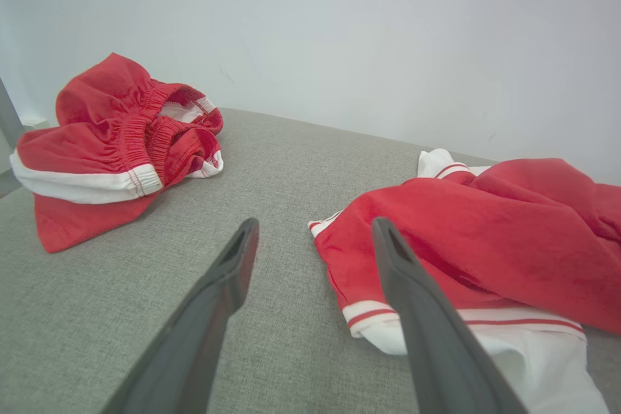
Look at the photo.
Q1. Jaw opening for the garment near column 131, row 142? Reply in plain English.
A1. The real-world width of the garment near column 131, row 142 is close to 11.6 cm.

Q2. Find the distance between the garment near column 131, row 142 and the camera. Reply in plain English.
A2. In camera coordinates, the garment near column 131, row 142 has a depth of 21.7 cm.

